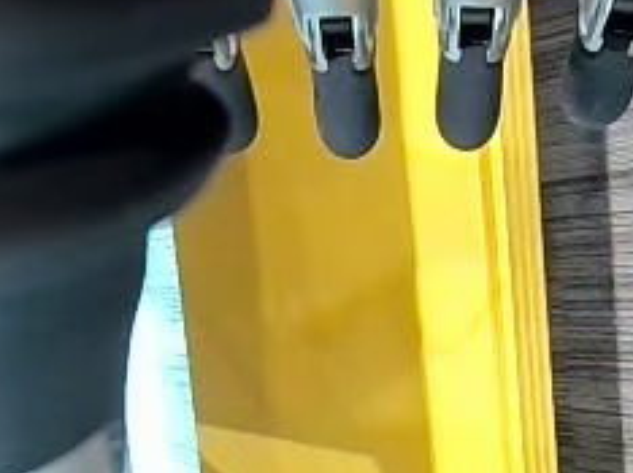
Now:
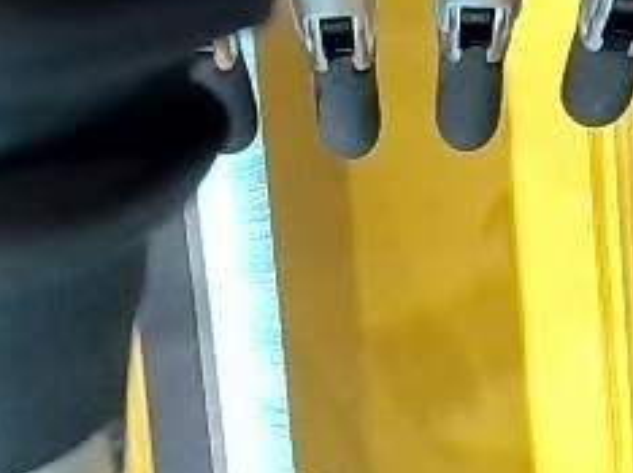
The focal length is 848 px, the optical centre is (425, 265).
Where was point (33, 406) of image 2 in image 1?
on the gripper
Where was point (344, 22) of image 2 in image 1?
on the gripper
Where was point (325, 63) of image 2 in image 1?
on the gripper
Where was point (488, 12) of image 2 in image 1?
on the gripper
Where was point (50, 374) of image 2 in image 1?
on the gripper
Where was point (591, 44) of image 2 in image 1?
on the gripper
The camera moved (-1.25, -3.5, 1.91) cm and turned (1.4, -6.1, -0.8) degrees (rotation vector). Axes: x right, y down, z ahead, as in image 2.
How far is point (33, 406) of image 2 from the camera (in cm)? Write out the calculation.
In image 1: it moves with the camera, so can't triangulate
Depth by eye ≈ 6.7 cm
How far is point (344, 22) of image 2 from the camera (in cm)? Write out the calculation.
In image 1: it moves with the camera, so can't triangulate
Depth by eye ≈ 15.4 cm
